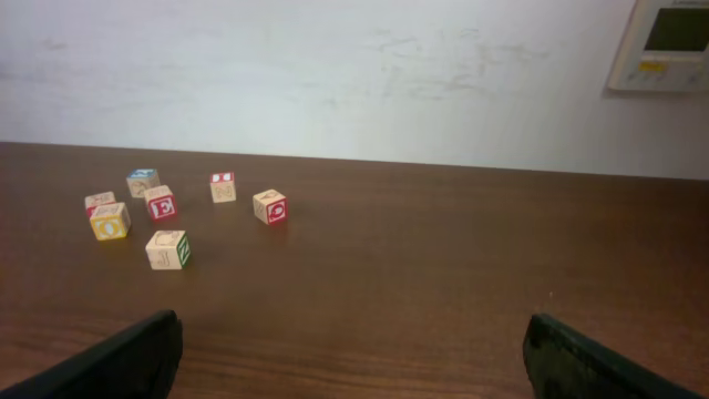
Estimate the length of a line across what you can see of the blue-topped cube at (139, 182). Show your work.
Physical size ≈ 4.1 cm
Edge pixels: (128, 186), (158, 177)
Size in the image = √((158 - 128)² + (186 - 177)²) = 31 px
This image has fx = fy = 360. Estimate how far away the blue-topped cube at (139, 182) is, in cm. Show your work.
Depth = focal length · physical size / size in the image = 360 · 4.1 / 31 = 47.6 cm
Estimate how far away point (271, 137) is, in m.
0.626
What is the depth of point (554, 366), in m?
0.081
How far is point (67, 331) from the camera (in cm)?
29.7
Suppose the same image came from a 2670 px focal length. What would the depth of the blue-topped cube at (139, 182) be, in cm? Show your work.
Depth = focal length · physical size / size in the image = 2670 · 4.1 / 31 = 353.1 cm
